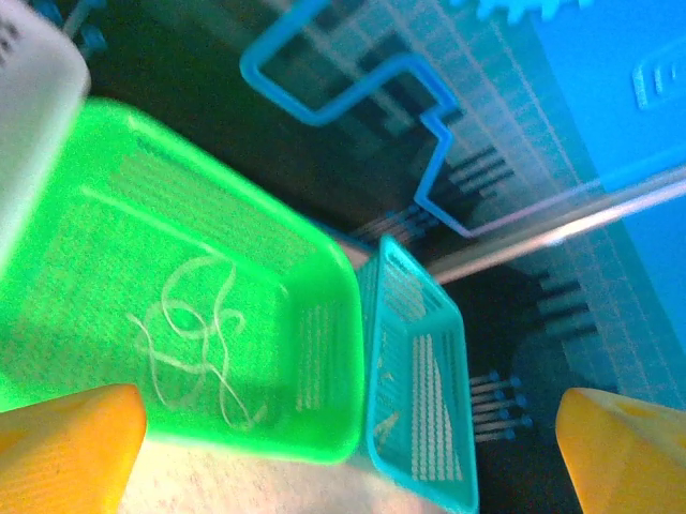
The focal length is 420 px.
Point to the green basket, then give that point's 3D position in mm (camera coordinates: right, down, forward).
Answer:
(322, 321), at (-27, 84, 539)

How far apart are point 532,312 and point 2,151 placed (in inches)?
33.39

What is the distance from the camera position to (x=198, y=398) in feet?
1.36

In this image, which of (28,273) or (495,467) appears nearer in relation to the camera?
(28,273)

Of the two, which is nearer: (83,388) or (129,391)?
(129,391)

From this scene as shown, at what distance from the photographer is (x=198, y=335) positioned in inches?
17.38

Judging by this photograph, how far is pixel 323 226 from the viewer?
2.429 feet

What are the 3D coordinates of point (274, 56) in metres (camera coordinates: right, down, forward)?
(-0.070, -0.206, 0.426)

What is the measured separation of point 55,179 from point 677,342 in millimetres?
885

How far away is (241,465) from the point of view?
0.43m

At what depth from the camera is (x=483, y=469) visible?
0.81m

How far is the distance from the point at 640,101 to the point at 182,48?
22.91 inches

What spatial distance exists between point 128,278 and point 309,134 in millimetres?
278

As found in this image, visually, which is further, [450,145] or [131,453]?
[450,145]

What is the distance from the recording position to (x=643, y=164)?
700 millimetres

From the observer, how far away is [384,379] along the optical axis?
2.248ft

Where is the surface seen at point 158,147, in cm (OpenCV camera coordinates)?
(-17.3, -10.2, 38.8)

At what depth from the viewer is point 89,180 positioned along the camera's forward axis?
1.284 feet

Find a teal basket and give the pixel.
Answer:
(418, 353)
